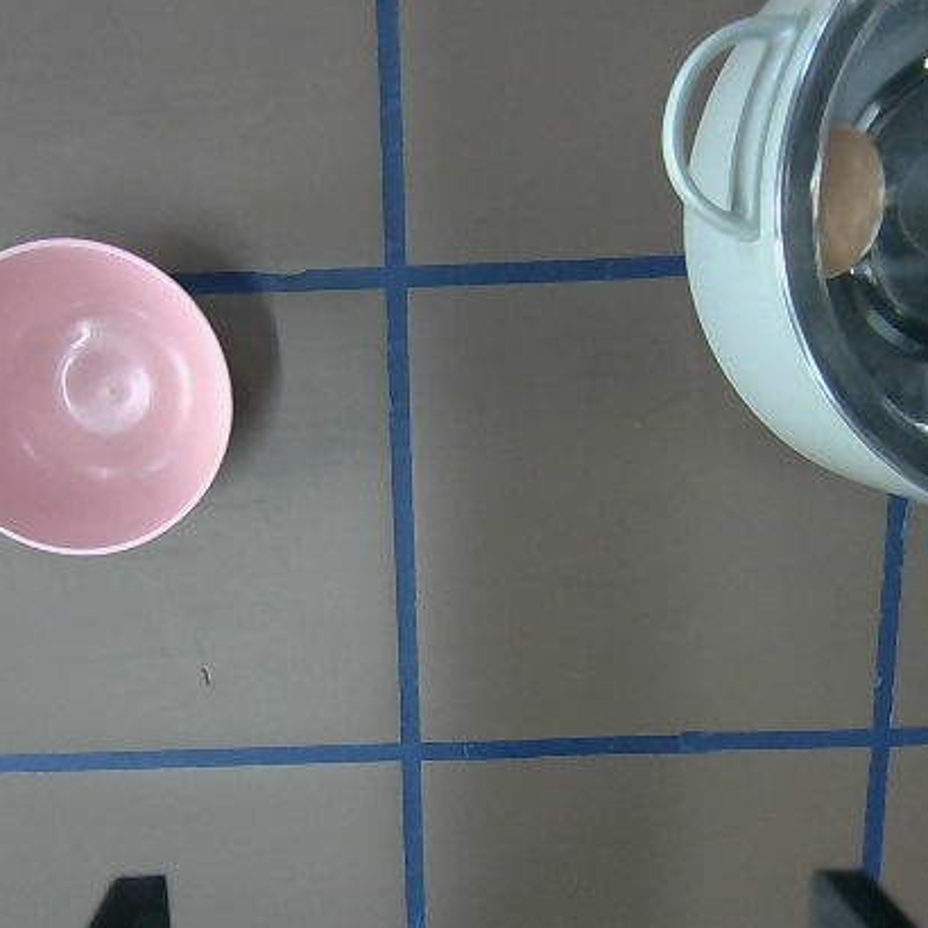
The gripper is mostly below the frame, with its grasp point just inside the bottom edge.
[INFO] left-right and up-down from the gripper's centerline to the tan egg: right by 0.163 m, up by 0.164 m
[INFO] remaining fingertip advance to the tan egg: 0.265 m
